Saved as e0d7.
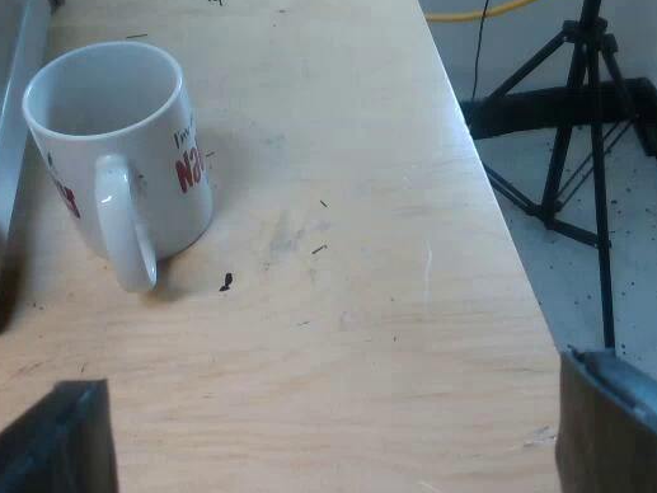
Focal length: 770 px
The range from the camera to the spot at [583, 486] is 0.103 m.
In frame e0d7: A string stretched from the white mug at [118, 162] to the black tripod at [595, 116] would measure 1.048 m.
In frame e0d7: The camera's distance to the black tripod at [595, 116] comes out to 1.267 m.
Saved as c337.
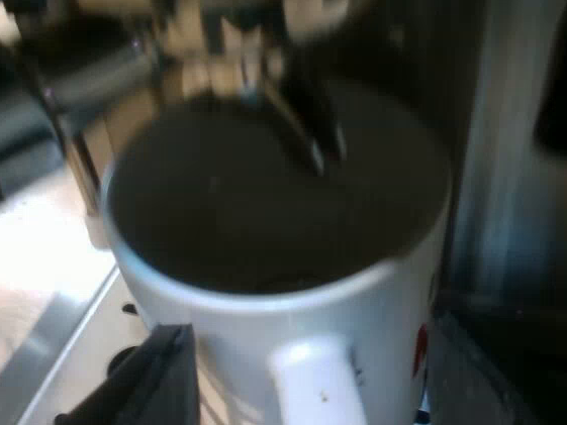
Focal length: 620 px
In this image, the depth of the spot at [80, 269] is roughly 0.262 m.
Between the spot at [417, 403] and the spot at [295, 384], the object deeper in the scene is the spot at [417, 403].
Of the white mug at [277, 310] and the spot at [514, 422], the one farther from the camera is the white mug at [277, 310].
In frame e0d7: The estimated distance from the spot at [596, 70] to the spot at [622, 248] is 0.386 m.
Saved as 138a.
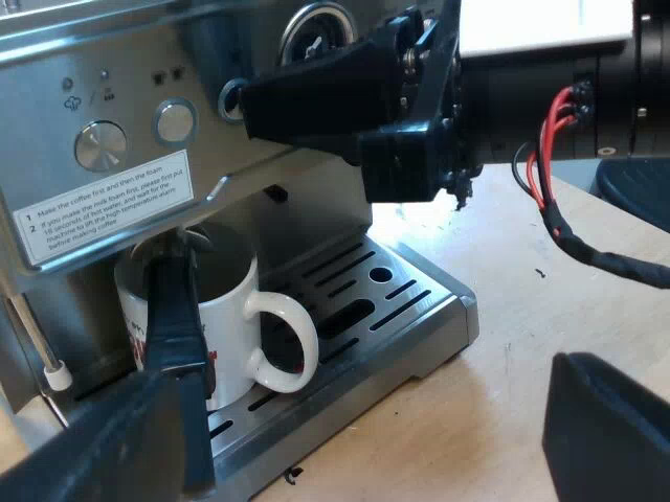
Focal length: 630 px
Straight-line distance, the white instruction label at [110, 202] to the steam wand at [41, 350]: 0.163 m.
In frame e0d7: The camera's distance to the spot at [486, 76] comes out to 1.323 m.
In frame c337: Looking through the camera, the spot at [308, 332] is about 0.124 m away.
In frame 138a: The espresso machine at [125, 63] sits 0.219 m from the camera.
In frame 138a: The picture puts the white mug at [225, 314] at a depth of 0.355 m.
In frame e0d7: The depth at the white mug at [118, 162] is 0.381 m.
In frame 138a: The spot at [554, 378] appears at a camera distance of 0.116 m.
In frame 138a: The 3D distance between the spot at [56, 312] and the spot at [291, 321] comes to 0.140 m.
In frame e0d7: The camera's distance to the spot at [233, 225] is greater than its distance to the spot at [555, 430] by 0.101 m.
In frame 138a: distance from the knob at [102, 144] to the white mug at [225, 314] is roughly 0.146 m
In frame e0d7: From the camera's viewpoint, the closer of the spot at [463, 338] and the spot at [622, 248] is the spot at [463, 338].
